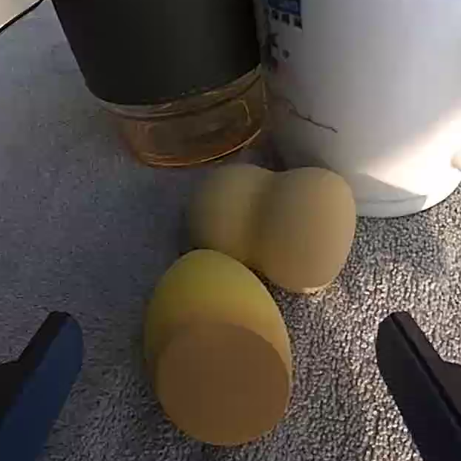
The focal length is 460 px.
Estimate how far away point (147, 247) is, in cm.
17.5
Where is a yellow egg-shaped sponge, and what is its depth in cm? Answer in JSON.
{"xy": [214, 339], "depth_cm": 10.3}
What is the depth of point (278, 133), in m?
0.169
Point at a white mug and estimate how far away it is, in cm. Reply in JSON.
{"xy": [379, 51], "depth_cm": 11.7}
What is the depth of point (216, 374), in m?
0.103
